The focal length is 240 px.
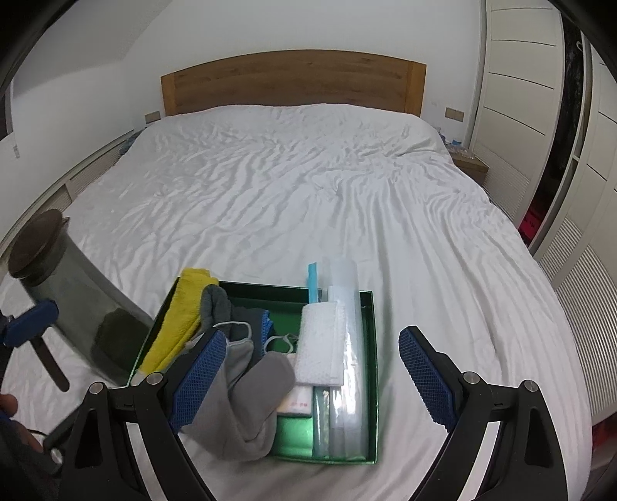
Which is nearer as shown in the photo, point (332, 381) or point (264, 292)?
point (332, 381)

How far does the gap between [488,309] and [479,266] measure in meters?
0.11

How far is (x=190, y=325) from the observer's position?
10.67 inches

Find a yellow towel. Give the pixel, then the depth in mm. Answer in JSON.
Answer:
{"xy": [181, 312], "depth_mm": 279}

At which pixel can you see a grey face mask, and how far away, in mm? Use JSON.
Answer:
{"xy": [250, 400], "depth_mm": 190}

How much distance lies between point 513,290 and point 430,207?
0.977 ft

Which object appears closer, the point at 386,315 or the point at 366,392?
the point at 366,392

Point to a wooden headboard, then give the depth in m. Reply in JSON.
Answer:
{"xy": [293, 80], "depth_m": 1.122}

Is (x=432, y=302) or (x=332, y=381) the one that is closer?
(x=332, y=381)

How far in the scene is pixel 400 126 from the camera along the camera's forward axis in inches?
34.80

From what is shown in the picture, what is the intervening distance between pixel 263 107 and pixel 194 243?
97.4 centimetres

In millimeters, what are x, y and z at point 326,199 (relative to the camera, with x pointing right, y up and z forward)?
(40, 142, 554)

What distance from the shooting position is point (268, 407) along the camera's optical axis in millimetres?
192

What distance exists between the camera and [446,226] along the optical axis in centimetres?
50.0

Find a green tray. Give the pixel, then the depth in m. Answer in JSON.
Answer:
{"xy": [368, 308], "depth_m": 0.345}

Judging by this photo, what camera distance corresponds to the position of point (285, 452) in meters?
0.20

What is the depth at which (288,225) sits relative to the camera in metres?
0.48

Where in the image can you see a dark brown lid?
[37, 245]

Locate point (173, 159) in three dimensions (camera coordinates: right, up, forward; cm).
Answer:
(-53.2, 39.4, 77.9)

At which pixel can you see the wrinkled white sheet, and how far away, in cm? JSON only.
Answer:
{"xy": [308, 185], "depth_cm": 59.8}

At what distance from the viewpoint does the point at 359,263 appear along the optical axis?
413mm

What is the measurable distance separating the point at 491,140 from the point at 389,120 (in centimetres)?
82.1

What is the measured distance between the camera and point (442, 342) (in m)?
0.30
